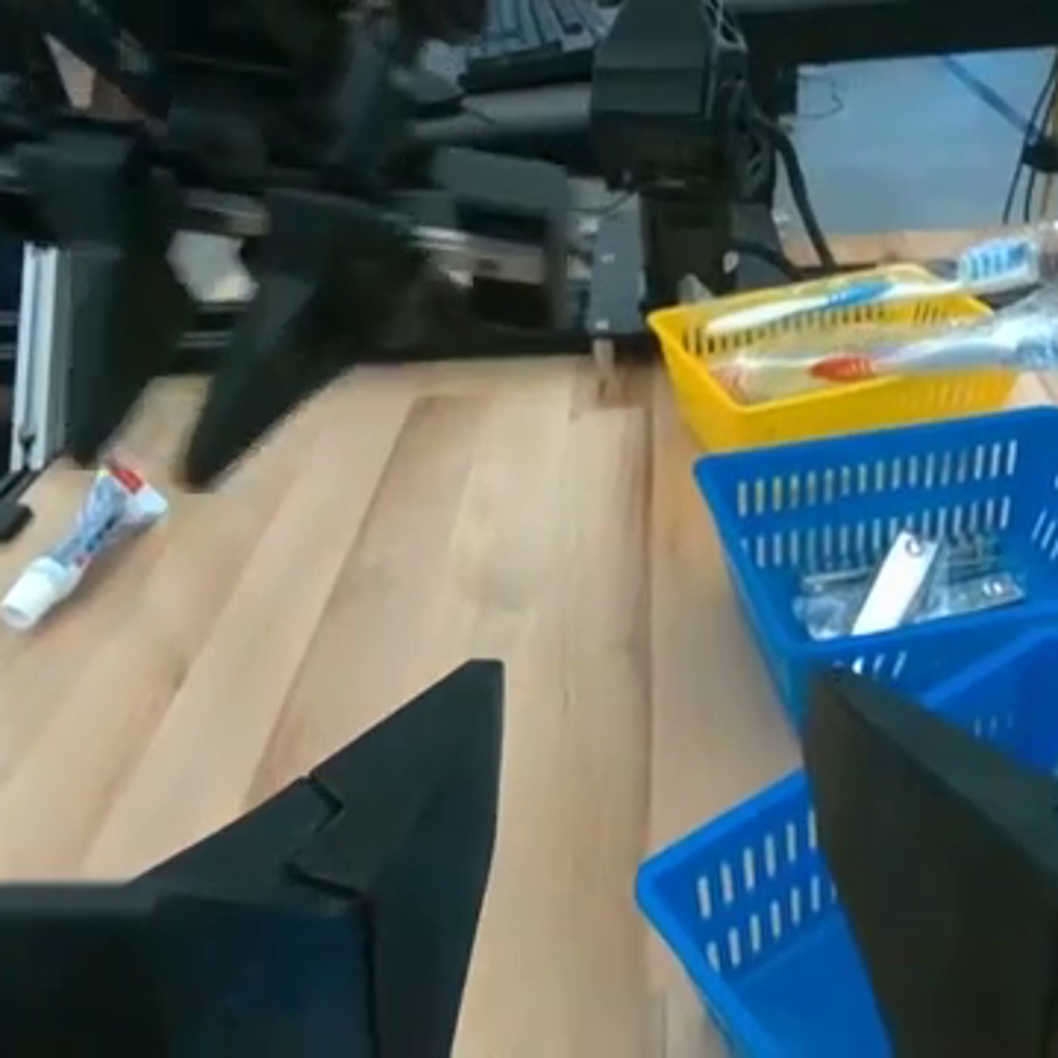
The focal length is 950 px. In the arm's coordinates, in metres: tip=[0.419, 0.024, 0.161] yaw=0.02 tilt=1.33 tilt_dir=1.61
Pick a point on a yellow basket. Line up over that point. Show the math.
Yellow basket: pixel (906, 398)
Going straight down, the gripper lands: below the picture
Gap right in the picture ≈ 0.119 m
Gap up in the picture ≈ 0.295 m
Picture right, in the arm's axes = (cos(yaw), sin(yaw)) = (cos(0.02), sin(0.02)) = (1.000, 0.020)
Picture up, in the arm's axes = (-sin(yaw), cos(yaw)) = (-0.020, 1.000)
Move = gap right * picture right + gap up * picture up = 0.119 * (1.000, 0.020) + 0.295 * (-0.020, 1.000) = (0.113, 0.297) m
Target = tip + move = (0.419, 0.024) + (0.113, 0.297) = (0.532, 0.321) m
Length of the move = sqrt(0.113^2 + 0.297^2) = 0.318 m
Lined up before the move (within 0.02 m)? 0.318 >= 0.02, so no
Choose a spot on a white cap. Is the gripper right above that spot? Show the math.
White cap: pixel (39, 589)
Going straight down, the gripper lands: below the picture
Gap right in the picture ≈ -0.254 m
Gap up in the picture ≈ 0.234 m
Picture right, in the arm's axes = (cos(yaw), sin(yaw)) = (cos(0.02), sin(0.02)) = (1.000, 0.020)
Picture up, in the arm's axes = (-sin(yaw), cos(yaw)) = (-0.020, 1.000)
Move = gap right * picture right + gap up * picture up = -0.254 * (1.000, 0.020) + 0.234 * (-0.020, 1.000) = (-0.259, 0.229) m
Target = tip + move = (0.419, 0.024) + (-0.259, 0.229) = (0.160, 0.253) m
Length of the move = sqrt((-0.259)^2 + 0.229^2) = 0.346 m
Lined up (within 0.02 m)? 0.346 >= 0.02, so no
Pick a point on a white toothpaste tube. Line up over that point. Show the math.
White toothpaste tube: pixel (124, 504)
Going straight down, the gripper lands: below the picture
Gap right in the picture ≈ -0.243 m
Gap up in the picture ≈ 0.298 m
Picture right, in the arm's axes = (cos(yaw), sin(yaw)) = (cos(0.02), sin(0.02)) = (1.000, 0.020)
Picture up, in the arm's axes = (-sin(yaw), cos(yaw)) = (-0.020, 1.000)
Move = gap right * picture right + gap up * picture up = -0.243 * (1.000, 0.020) + 0.298 * (-0.020, 1.000) = (-0.249, 0.293) m
Target = tip + move = (0.419, 0.024) + (-0.249, 0.293) = (0.170, 0.317) m
Length of the move = sqrt((-0.249)^2 + 0.293^2) = 0.385 m
Lined up before the move (within 0.02 m)? 0.385 >= 0.02, so no
